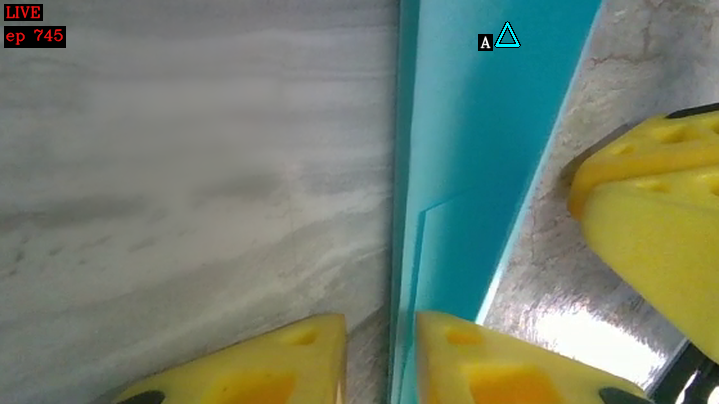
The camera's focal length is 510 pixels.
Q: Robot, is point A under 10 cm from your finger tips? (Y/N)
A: Y
